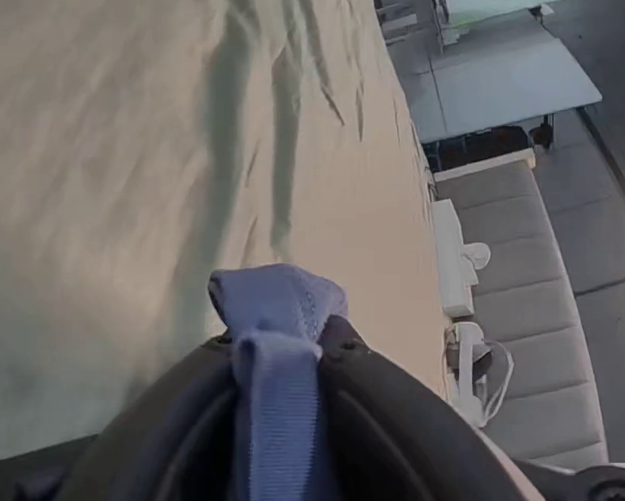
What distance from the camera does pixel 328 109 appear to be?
37.3 centimetres

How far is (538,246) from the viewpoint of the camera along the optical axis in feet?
4.051

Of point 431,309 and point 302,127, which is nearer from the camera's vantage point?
point 302,127

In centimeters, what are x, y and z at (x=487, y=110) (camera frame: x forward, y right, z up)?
(304.4, 133.2, 100.0)

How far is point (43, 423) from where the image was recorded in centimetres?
9.5

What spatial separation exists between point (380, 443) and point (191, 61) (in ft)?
0.541

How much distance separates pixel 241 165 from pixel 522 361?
1.114m

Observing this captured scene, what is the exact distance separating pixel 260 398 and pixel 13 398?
6.1 centimetres

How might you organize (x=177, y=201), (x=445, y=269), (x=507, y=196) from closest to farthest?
(x=177, y=201)
(x=445, y=269)
(x=507, y=196)

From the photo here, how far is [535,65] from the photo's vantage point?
3145mm

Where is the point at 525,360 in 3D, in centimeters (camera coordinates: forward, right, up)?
(108.7, 55.1, -31.7)

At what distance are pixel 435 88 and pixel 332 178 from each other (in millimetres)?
3555

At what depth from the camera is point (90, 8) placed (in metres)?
0.118

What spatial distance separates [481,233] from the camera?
134.2cm

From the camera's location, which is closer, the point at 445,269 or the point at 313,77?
the point at 313,77

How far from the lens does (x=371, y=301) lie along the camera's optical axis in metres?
0.416

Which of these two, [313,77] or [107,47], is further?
[313,77]

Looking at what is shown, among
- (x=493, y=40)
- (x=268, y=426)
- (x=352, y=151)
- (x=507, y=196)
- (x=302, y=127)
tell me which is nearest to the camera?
(x=268, y=426)

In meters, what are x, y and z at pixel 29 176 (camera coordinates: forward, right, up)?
(0.099, -0.073, 0.015)

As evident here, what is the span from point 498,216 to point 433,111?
7.259 ft

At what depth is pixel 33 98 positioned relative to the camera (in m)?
0.099

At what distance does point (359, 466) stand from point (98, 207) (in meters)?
0.098

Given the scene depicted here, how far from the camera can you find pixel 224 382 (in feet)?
0.280
